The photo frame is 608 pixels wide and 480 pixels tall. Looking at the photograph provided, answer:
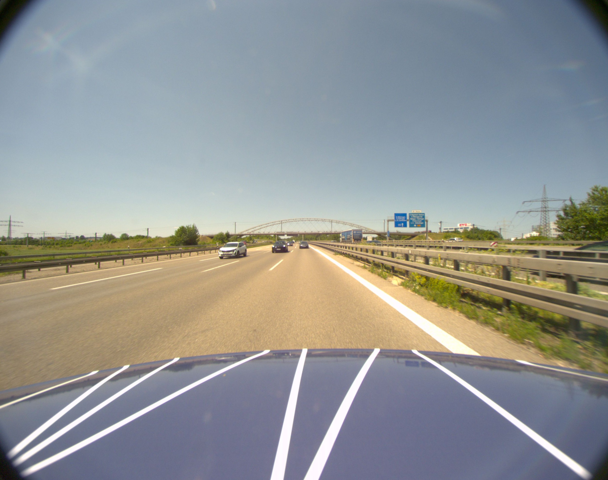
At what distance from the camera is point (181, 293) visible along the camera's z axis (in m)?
7.19

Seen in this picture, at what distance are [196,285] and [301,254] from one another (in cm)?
1618

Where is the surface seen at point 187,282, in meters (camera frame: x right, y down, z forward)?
(-5.12, 1.74, 9.30)

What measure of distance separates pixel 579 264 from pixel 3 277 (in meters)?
24.9

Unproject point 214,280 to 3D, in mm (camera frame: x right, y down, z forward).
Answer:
(-4102, 1710, 9686)

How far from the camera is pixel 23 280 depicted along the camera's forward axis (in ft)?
36.6

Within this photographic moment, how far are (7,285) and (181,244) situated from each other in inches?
2113

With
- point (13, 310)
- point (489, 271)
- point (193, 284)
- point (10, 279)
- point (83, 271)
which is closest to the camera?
point (489, 271)

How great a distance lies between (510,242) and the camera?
36661mm

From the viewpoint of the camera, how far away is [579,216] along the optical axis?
98.2ft

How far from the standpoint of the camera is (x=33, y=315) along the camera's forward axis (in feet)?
17.8

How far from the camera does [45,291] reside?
27.2 ft

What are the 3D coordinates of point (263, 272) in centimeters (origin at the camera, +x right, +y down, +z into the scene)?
(-229, 162, 1156)

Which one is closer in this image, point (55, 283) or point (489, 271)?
point (489, 271)

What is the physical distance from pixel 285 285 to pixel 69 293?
787 cm

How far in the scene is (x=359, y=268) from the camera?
12.4m

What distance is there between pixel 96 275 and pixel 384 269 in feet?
53.1

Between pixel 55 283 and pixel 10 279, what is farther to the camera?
pixel 10 279

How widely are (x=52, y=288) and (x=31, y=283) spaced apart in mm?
3054

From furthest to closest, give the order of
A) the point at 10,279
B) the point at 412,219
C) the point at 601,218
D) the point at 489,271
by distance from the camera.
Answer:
the point at 412,219, the point at 601,218, the point at 10,279, the point at 489,271

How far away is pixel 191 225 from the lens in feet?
216

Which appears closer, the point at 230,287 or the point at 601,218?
the point at 230,287

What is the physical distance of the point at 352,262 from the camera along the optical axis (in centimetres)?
1567
